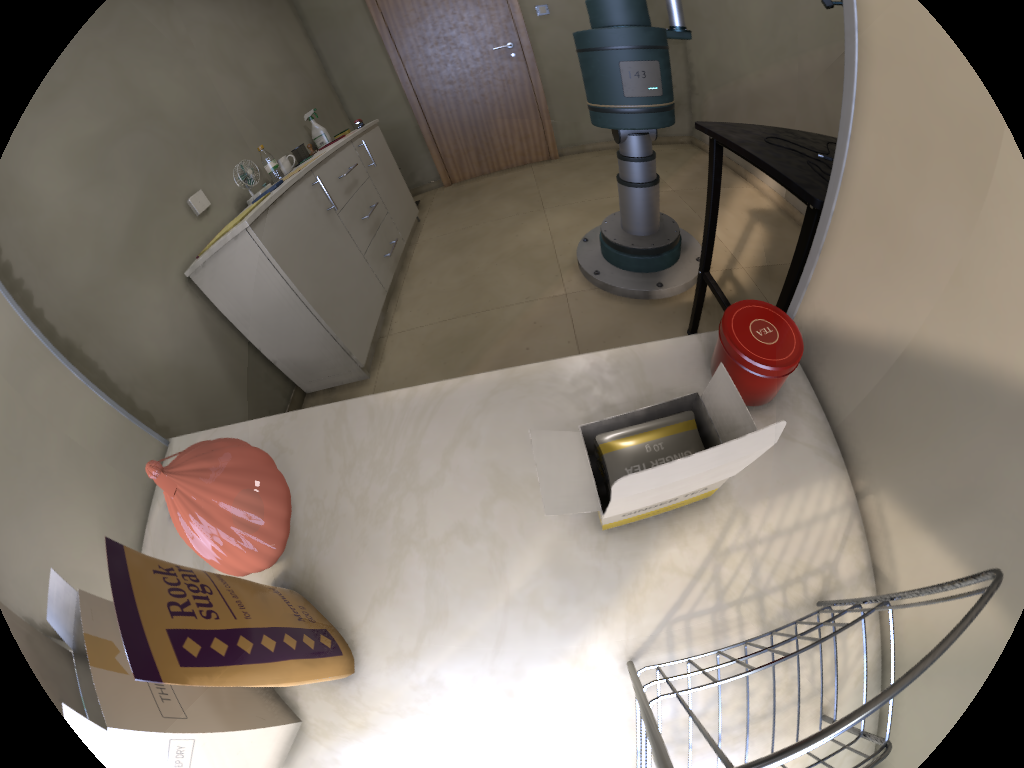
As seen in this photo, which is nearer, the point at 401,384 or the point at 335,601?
the point at 335,601

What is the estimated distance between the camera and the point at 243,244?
734 millimetres

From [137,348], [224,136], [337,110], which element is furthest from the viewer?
[337,110]

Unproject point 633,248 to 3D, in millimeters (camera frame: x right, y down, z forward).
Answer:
(451, -503, 1128)

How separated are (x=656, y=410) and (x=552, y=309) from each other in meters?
1.033

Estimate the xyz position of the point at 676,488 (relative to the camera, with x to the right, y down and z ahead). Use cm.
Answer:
(10.0, 6.3, 18.1)

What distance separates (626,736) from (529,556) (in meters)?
0.205

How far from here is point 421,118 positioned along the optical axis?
1.900m

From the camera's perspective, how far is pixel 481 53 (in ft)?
4.985

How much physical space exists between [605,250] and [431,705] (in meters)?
1.407

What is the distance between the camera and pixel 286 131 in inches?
47.84

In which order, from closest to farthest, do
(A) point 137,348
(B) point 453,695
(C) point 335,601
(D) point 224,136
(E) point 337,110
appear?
1. (B) point 453,695
2. (C) point 335,601
3. (A) point 137,348
4. (D) point 224,136
5. (E) point 337,110

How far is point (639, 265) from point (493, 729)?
1.342 metres

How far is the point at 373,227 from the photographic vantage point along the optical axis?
143.4 centimetres

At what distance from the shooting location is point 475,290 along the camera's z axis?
1451 millimetres

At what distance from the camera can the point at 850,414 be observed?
0.223m

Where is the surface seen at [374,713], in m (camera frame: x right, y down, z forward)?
(-0.144, 0.344, 0.209)

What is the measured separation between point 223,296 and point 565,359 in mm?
1234

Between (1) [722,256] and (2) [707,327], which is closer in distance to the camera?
(2) [707,327]

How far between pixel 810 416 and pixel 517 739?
444 mm

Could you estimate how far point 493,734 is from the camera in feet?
0.613

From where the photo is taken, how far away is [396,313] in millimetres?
1518

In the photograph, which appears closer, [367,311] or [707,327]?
[707,327]
